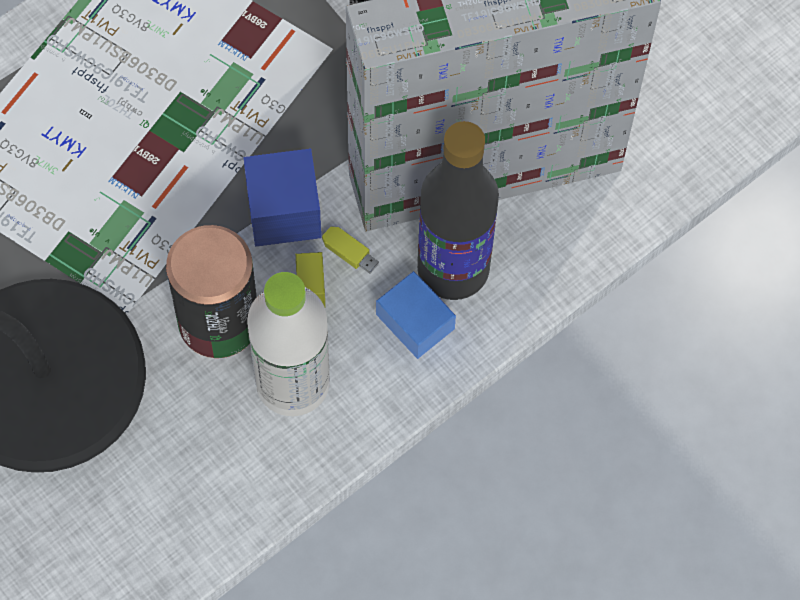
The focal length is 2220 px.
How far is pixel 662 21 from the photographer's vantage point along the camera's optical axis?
6.325 ft

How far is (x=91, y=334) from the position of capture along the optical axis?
5.864ft

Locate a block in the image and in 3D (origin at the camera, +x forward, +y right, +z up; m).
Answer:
(311,272), at (1.798, -0.072, 0.022)

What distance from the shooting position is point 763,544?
2.394 meters

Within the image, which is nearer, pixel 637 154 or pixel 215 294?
pixel 215 294

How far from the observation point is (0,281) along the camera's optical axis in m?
1.824

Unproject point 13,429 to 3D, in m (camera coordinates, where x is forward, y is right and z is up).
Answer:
(1.755, -0.305, -0.102)

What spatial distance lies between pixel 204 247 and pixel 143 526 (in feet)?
0.747

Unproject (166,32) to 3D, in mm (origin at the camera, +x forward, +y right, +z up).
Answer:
(1916, -201, 230)

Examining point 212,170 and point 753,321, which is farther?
point 753,321

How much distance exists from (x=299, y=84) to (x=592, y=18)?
36.7cm

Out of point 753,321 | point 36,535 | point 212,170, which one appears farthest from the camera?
point 753,321

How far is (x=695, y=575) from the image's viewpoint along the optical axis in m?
2.380

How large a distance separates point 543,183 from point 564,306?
0.352 ft

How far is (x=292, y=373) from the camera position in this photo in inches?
66.71

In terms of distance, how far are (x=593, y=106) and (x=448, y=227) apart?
15.7 cm

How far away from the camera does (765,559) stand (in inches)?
94.01

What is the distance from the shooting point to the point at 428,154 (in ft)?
5.719
